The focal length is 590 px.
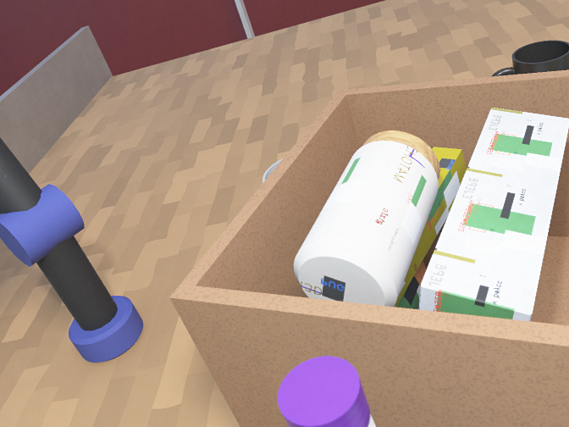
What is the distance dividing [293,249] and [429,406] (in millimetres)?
194

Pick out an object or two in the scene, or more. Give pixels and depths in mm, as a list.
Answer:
- jar (371, 223): 371 mm

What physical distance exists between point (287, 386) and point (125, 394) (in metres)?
0.409

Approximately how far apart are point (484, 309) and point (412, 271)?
0.151 metres

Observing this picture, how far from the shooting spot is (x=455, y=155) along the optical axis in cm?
50.1

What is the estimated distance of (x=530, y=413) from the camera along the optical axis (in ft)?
0.985

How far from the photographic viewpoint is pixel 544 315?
1.611 feet

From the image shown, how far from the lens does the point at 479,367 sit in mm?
296

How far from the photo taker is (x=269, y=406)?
41.7 centimetres

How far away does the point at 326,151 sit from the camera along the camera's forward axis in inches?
21.32

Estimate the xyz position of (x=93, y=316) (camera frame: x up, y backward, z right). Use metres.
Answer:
(-0.104, -0.607, -0.193)

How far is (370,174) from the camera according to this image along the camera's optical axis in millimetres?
405

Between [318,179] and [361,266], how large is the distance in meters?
0.187

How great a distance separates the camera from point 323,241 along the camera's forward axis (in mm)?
364

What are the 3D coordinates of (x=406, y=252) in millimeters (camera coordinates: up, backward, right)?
(-25, -380, 80)

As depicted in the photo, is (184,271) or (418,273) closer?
(418,273)

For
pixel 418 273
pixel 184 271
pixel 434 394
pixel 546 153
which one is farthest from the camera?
pixel 184 271
